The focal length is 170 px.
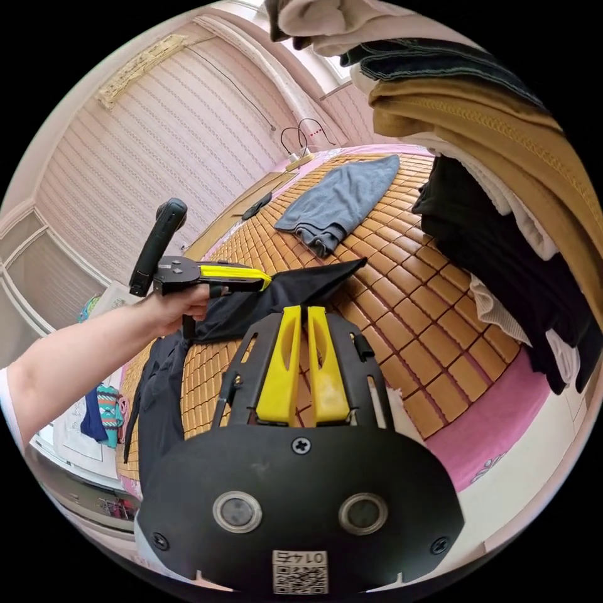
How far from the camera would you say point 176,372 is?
40.8 cm

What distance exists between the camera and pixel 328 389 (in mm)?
67

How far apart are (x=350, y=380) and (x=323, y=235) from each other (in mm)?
302

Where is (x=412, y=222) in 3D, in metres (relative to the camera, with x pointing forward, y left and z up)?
(0.252, -0.193, 0.147)

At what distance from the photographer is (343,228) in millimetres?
316

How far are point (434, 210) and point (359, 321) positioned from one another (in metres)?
0.180

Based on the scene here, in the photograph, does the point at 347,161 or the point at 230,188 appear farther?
the point at 230,188

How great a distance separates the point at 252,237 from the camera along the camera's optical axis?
62.5 cm

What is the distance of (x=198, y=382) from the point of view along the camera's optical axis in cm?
34.9

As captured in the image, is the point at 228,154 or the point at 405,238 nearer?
the point at 405,238

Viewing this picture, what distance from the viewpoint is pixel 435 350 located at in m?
0.150

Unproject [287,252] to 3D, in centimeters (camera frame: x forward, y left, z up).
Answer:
(41.4, 3.5, 13.0)

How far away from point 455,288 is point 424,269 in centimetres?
5.1

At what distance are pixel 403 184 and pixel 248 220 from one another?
0.739m

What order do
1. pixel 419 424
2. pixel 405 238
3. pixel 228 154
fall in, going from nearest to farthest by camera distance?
pixel 419 424 → pixel 405 238 → pixel 228 154

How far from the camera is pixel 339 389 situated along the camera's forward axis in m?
0.067

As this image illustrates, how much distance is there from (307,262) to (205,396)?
0.358 meters

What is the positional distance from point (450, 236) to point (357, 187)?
0.310m

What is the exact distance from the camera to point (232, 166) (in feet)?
4.980

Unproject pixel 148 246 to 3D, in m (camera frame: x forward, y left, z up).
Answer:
(0.153, 0.181, 0.071)

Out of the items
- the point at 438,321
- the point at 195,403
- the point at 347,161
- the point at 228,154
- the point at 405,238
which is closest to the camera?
the point at 438,321

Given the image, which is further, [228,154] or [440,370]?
[228,154]

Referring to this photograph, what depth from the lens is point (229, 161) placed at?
1471mm
